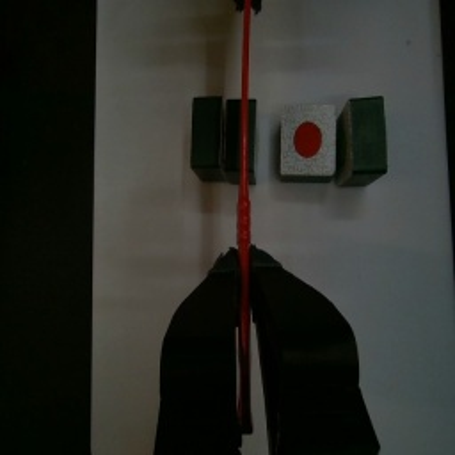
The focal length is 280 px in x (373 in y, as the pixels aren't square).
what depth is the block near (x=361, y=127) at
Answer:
Around 17.3 centimetres.
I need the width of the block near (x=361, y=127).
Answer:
Around 3.0 centimetres.
